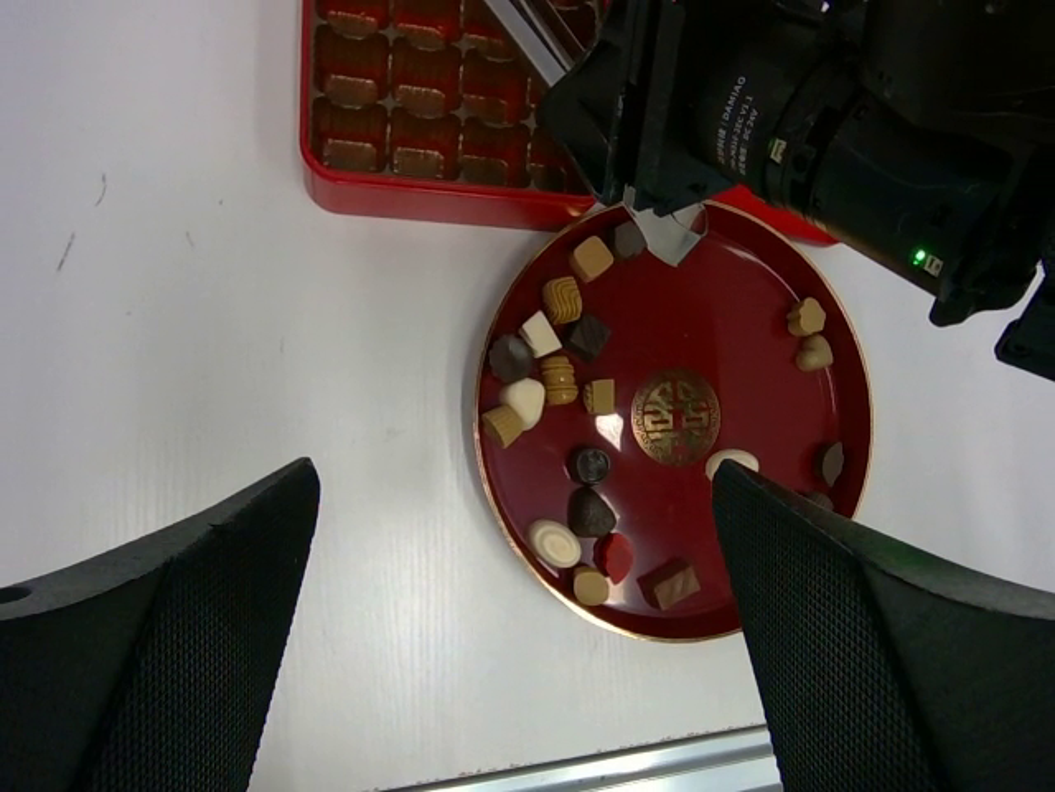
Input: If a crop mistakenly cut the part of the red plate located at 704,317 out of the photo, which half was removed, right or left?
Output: Right
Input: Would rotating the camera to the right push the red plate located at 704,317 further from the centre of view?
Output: No
